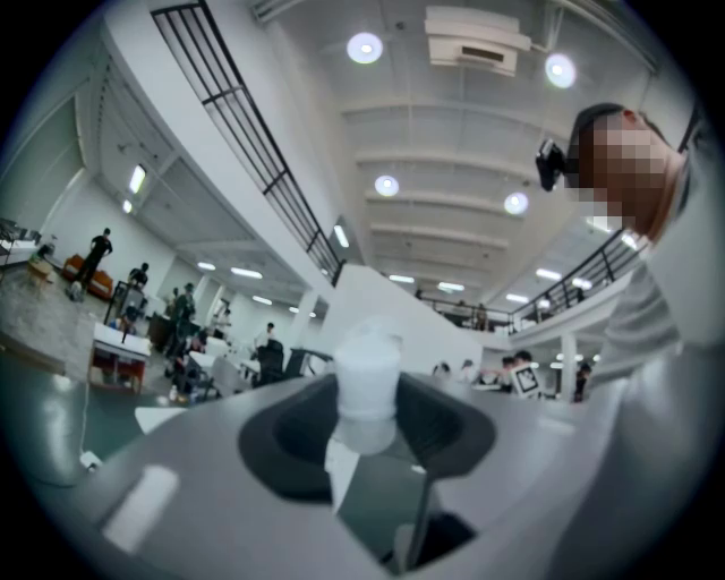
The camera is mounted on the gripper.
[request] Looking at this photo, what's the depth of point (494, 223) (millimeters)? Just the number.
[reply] 4961
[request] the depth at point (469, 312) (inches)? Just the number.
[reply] 223.1
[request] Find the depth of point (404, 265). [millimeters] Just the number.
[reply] 8448
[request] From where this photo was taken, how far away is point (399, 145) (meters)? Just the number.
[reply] 3.791
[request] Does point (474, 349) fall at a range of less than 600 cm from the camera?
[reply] Yes
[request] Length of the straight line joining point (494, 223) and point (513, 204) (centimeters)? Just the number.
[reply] 255.8
